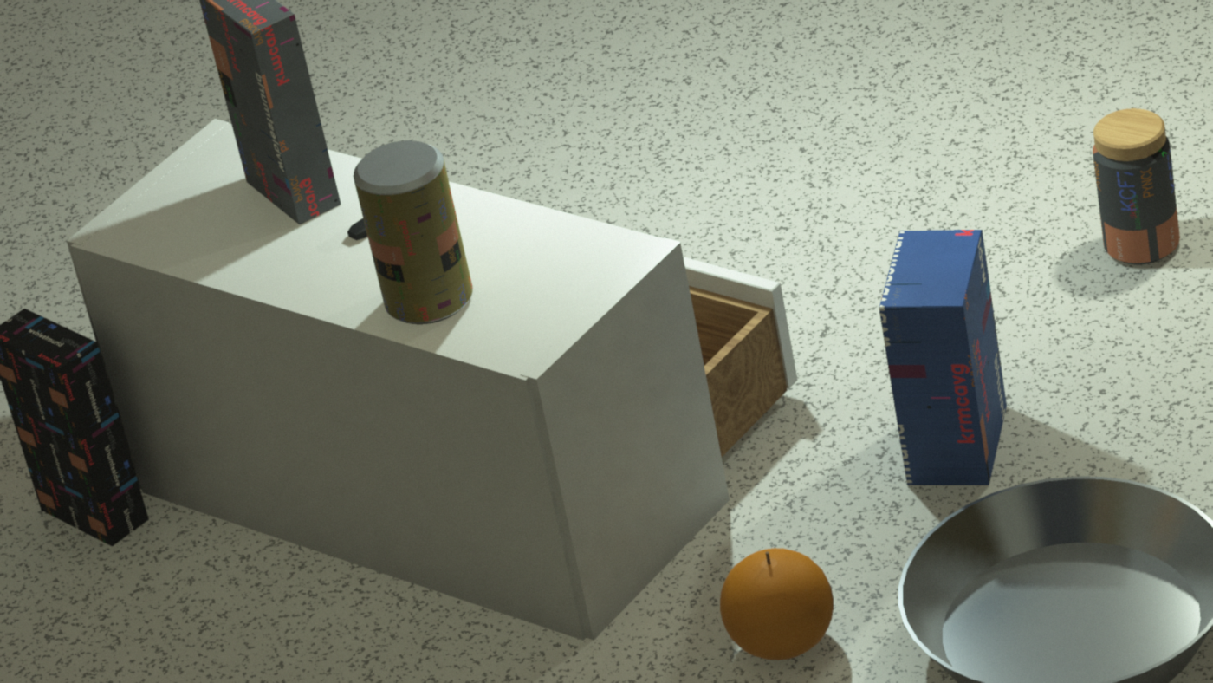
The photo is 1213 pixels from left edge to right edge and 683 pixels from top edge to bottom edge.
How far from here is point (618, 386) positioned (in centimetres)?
305.2

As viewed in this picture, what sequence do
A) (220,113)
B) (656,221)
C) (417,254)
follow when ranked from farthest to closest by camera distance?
1. (220,113)
2. (656,221)
3. (417,254)

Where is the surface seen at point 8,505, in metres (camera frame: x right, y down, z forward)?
(-0.480, 0.132, 3.366)

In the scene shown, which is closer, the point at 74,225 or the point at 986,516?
the point at 986,516

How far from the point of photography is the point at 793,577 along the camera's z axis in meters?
3.010

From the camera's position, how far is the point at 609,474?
307.0cm

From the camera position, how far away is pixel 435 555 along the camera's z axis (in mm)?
3157

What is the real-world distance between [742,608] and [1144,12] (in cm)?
90.5

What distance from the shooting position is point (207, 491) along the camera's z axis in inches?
129.63

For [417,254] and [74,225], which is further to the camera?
[74,225]

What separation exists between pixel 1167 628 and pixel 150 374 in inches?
32.04

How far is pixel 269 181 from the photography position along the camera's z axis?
3.195 m

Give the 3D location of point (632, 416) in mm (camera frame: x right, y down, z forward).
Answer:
(19, 55, 3076)

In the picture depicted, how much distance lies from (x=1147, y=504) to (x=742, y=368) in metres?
0.347

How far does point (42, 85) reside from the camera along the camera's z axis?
3.897m

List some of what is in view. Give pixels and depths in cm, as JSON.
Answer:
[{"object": "box", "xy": [943, 357], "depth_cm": 311.0}]

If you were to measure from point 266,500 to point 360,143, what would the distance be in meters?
0.559

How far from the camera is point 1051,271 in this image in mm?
3387
